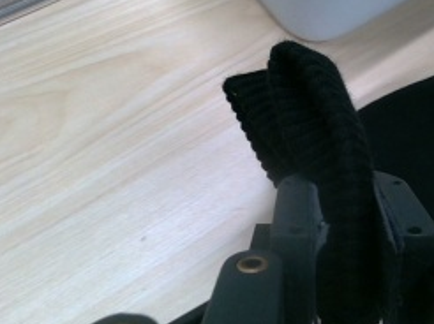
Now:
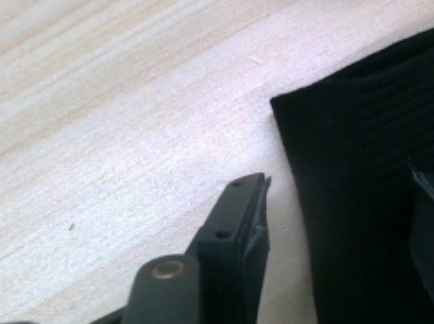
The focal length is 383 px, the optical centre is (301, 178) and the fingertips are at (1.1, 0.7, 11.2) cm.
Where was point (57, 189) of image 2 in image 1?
[134, 215]
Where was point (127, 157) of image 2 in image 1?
[177, 195]
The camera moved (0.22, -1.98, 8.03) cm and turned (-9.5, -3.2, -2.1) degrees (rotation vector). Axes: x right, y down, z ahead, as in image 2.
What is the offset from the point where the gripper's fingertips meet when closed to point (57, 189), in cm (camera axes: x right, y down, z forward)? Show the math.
Same point in image 1: (134, 215)
Lens distortion: small
With the camera's turn undone = (134, 215) rotated by (9.5, 3.2, 2.1) degrees = (159, 146)
Shift in x = 159 - 57 = 102 px
Pixels from centre = 159 - 301 = -142 px
Depth = (focal length · move right - pixels from centre · move ahead) / shift = (383 · 0.22 - (-142) · 8.03) / 102 = (84.26 - (-1140.26)) / 102 = 1224.52 / 102 = 12.0 cm
Right of the camera = (x - centre x) · depth / focal length = (57 - 301) · 12.0 / 383 = -7.6 cm
Down from the camera = (y - centre y) · depth / focal length = (189 - 178) · 12.0 / 383 = 0.3 cm
Offset = (right, down, depth) - fingertips = (-7.6, 0.3, 12.0) - (1.1, 0.7, 11.2) = (-8.7, -0.4, 0.8) cm
Between the fingers? no
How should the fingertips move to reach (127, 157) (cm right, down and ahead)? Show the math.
Same point in image 1: (177, 195)
Lens distortion: small
With the camera's turn undone = (177, 195) rotated by (9.5, 3.2, 2.1) degrees = (200, 127)
Shift in x = 200 - 127 = 73 px
Pixels from centre = 200 - 301 = -101 px
Depth = (focal length · move right - pixels from centre · move ahead) / shift = (383 · 0.22 - (-101) · 8.03) / 73 = (84.26 - (-811.03)) / 73 = 895.29 / 73 = 12.3 cm
Right of the camera = (x - centre x) · depth / focal length = (127 - 301) · 12.3 / 383 = -5.6 cm
Down from the camera = (y - centre y) · depth / focal length = (157 - 178) · 12.3 / 383 = -0.7 cm
Offset = (right, down, depth) - fingertips = (-5.6, -0.7, 12.3) - (1.1, 0.7, 11.2) = (-6.7, -1.4, 1.1) cm
Between the fingers? no
